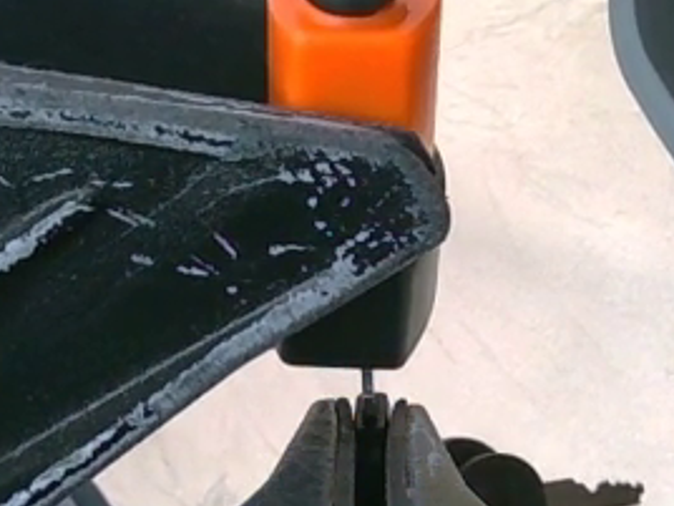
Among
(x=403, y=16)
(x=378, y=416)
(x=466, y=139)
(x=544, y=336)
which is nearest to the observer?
(x=403, y=16)

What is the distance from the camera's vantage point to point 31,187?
0.333 feet

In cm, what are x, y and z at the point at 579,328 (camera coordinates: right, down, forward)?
(8.2, 2.6, 33.0)

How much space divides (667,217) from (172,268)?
241 mm

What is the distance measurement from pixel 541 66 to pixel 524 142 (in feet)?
0.10

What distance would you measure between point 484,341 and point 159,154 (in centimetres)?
27.8

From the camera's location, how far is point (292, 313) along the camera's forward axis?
0.11 m

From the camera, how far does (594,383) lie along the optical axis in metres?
0.32

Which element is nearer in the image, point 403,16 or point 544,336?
point 403,16

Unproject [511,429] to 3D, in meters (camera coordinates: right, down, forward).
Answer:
(0.062, 0.062, 0.345)

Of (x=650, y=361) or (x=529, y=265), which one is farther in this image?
(x=529, y=265)

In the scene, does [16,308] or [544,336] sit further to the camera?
[544,336]

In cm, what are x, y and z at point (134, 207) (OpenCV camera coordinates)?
(-2.0, -0.4, 10.2)

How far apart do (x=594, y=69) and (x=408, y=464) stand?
0.27m

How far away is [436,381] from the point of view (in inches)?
14.99

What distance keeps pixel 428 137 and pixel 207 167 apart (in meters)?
0.03

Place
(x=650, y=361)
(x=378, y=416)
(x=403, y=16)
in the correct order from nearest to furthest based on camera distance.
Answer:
1. (x=403, y=16)
2. (x=378, y=416)
3. (x=650, y=361)

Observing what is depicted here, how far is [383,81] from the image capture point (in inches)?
4.04

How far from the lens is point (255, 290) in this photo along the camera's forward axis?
106 mm

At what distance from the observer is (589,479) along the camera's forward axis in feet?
1.03

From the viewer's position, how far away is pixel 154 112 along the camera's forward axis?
0.321 ft

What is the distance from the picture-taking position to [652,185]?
320 mm
